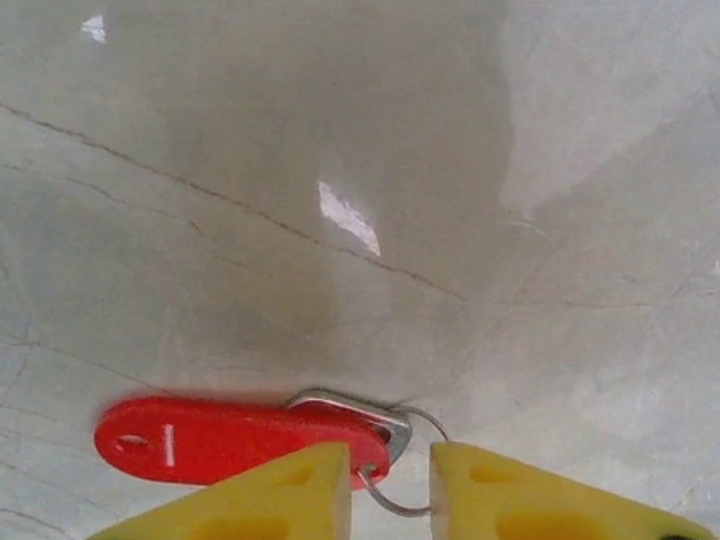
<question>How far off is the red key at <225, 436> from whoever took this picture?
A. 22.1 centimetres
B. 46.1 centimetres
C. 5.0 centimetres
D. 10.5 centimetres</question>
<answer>D</answer>
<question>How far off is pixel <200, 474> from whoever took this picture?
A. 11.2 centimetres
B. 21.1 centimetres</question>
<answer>A</answer>
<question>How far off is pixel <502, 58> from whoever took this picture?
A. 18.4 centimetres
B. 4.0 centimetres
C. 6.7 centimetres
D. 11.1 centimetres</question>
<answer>C</answer>
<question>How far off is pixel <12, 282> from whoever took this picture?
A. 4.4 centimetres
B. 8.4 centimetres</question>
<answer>B</answer>
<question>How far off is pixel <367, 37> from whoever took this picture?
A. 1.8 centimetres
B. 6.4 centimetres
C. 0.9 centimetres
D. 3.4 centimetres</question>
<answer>B</answer>
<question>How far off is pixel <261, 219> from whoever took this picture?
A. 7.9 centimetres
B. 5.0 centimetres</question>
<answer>A</answer>
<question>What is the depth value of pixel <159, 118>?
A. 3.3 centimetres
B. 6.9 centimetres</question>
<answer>B</answer>
